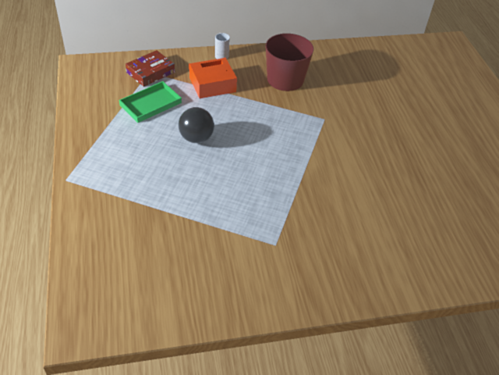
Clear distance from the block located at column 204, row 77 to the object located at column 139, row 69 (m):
0.037
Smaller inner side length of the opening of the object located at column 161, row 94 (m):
0.067
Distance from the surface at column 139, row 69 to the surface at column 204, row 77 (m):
0.152
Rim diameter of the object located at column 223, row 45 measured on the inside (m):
0.031
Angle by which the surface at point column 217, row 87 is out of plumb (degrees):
0
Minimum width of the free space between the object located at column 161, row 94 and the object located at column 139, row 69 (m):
0.022
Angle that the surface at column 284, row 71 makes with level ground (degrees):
83
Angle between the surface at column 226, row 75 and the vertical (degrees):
89
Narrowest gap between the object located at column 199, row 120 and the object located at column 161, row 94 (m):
0.075
